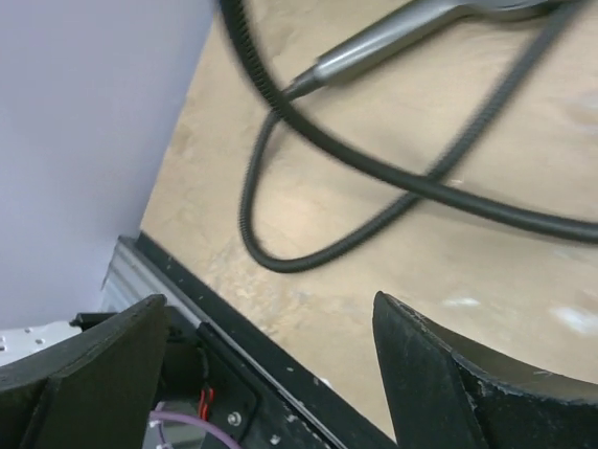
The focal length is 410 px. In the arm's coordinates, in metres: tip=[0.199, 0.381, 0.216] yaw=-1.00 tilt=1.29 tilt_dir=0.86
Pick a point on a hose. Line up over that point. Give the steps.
Hose: at (554, 226)
Where the gripper would land: (471, 339)
Offset right in the image ≈ 0.063 m
Offset up in the image ≈ 0.064 m
Image right, in the arm's axes = (cos(yaw), sin(yaw)) = (cos(-1.00), sin(-1.00)) = (0.540, -0.841)
Image up, in the arm's axes = (-sin(yaw), cos(yaw)) = (0.841, 0.540)
Move = offset right × image right + offset up × image up = 0.063 × (0.540, -0.841) + 0.064 × (0.841, 0.540) = (0.088, -0.018) m
New position = tip + move = (0.199, 0.381) + (0.088, -0.018) = (0.287, 0.363) m
Length of the move = √(0.088² + (-0.018)²) = 0.090 m
Already lined up (within 0.02 m)? 0.090 ≥ 0.02, so no
